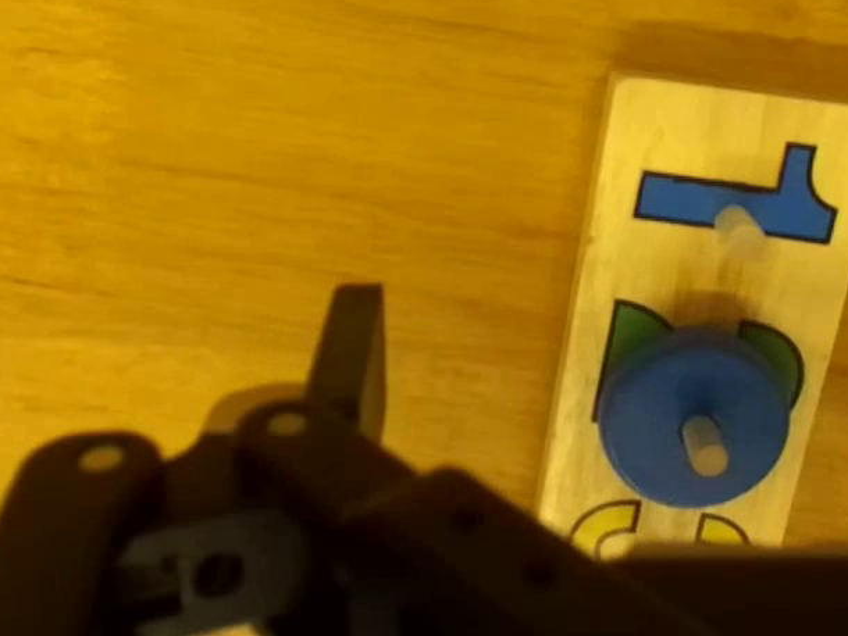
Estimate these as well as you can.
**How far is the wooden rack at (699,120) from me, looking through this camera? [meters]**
Approximately 0.203 m.

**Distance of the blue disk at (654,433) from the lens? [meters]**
That's 0.212 m.

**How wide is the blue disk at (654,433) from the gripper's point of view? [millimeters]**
39 mm

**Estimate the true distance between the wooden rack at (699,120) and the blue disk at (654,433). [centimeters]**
Estimated: 6.6 cm.

